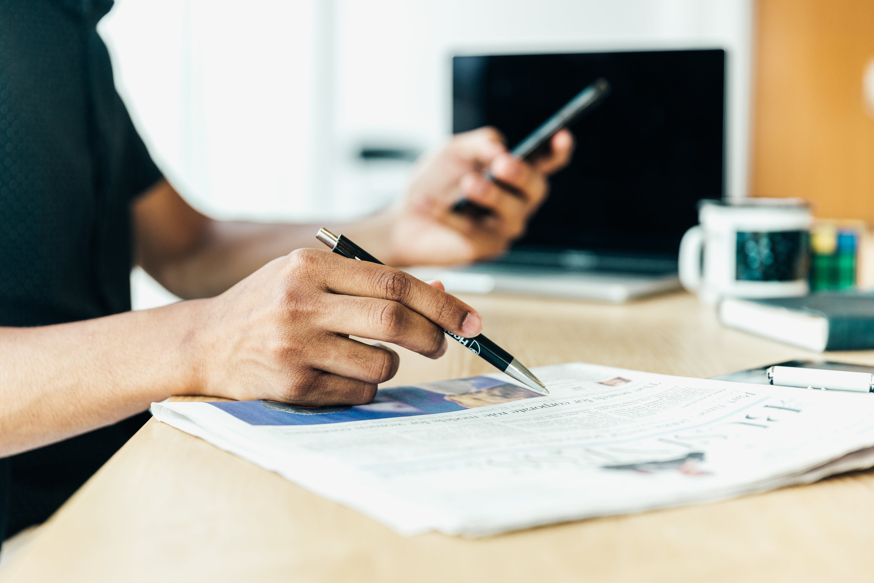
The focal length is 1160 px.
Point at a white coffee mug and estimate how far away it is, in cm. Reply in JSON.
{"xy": [747, 249], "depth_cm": 89.0}
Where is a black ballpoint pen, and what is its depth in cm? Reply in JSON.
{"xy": [471, 344], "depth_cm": 63.4}
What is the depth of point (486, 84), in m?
1.15
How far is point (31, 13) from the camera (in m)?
0.82
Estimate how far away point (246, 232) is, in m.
1.05
